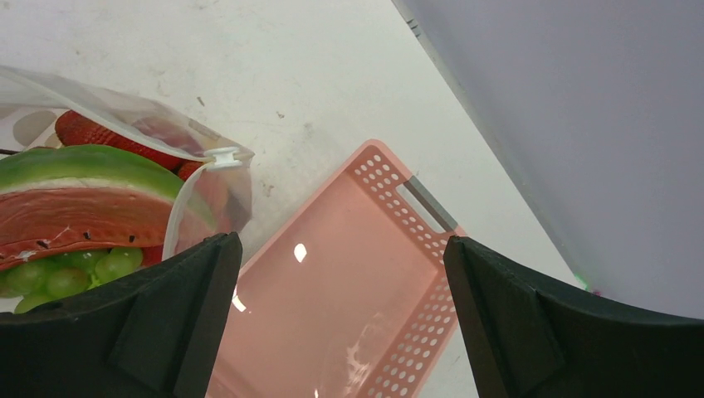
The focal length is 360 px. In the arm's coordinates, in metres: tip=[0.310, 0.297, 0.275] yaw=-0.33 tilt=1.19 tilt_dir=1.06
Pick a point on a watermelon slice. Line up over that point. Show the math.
Watermelon slice: at (89, 195)
Spot straight below the gripper: (243, 278)
Error right in the image ≈ -0.117 m
Error up in the image ≈ 0.038 m
Image right, in the arm's axes = (cos(yaw), sin(yaw)) = (cos(-0.33), sin(-0.33)) = (0.946, -0.324)
Image up, in the arm's axes = (-sin(yaw), cos(yaw)) = (0.324, 0.946)
Move = error right × image right + error up × image up = -0.117 × (0.946, -0.324) + 0.038 × (0.324, 0.946) = (-0.098, 0.074) m
New position = tip + move = (0.310, 0.297) + (-0.098, 0.074) = (0.212, 0.371) m
Distance to move = √((-0.098)² + 0.074²) = 0.123 m
Lined up before moving (within 0.02 m)? 0.123 ≥ 0.02, so no
